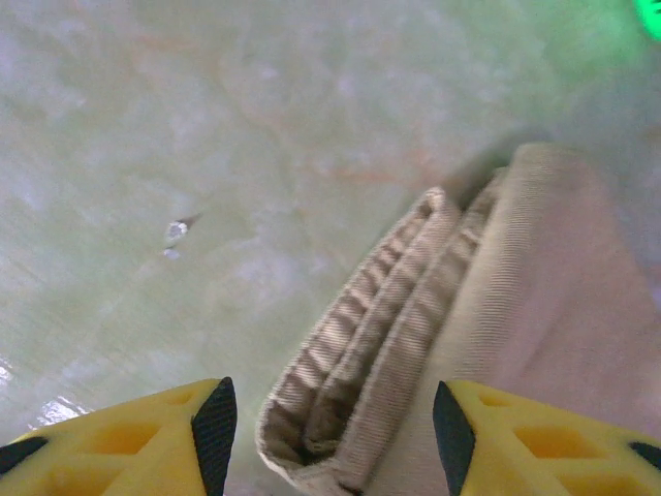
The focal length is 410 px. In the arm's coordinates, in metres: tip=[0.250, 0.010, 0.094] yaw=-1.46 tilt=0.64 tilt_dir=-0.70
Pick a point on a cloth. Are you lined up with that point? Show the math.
Cloth: at (517, 295)
Spot straight below the gripper: (241, 302)
Error right in the picture: about 0.121 m
Error up in the picture: about 0.000 m
Picture right, in the arm's axes = (cos(yaw), sin(yaw)) = (cos(-1.46), sin(-1.46)) = (0.111, -0.994)
Picture up, in the arm's axes = (-sin(yaw), cos(yaw)) = (0.994, 0.111)
Move = error right * picture right + error up * picture up = 0.121 * (0.111, -0.994) + 0.000 * (0.994, 0.111) = (0.013, -0.120) m
Target = tip + move = (0.250, 0.010) + (0.013, -0.120) = (0.263, -0.110) m
Length of the move = sqrt(0.013^2 + (-0.120)^2) = 0.121 m
Lined up (within 0.02 m)? 0.121 >= 0.02, so no
